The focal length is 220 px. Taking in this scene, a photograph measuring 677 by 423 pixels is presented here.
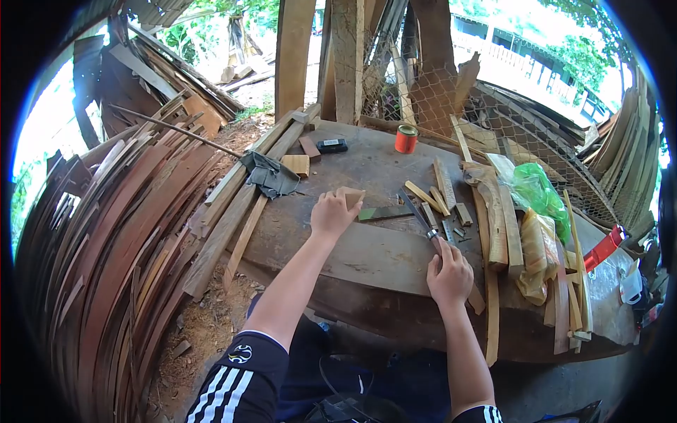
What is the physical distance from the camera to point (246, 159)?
662mm

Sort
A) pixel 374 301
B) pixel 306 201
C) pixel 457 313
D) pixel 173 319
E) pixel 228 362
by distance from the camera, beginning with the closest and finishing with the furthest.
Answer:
pixel 228 362
pixel 457 313
pixel 374 301
pixel 306 201
pixel 173 319

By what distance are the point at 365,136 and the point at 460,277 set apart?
0.631 metres

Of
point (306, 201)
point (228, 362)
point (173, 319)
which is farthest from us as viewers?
point (173, 319)

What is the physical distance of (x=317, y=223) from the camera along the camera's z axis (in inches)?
18.94

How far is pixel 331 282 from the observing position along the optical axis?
1.557 feet

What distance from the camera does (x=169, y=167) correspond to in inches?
50.83

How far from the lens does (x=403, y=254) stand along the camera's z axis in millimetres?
481

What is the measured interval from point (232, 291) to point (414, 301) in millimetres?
1158

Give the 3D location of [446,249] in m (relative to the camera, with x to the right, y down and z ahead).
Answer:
(0.222, 0.065, 0.423)

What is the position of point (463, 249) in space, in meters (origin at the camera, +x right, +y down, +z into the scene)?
(0.323, 0.082, 0.510)

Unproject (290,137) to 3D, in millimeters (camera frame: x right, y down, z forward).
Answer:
(-194, -302, 753)

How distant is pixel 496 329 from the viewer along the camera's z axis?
0.356m

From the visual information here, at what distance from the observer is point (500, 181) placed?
0.666 meters

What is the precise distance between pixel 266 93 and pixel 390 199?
3505 mm

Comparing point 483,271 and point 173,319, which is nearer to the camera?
point 483,271

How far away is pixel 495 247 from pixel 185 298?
158.9 cm

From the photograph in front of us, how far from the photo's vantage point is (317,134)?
0.809 m

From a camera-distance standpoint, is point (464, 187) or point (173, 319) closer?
point (464, 187)

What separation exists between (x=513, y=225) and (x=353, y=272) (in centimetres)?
44.3

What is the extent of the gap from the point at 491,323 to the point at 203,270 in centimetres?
68.6

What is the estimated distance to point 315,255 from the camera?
42.1cm
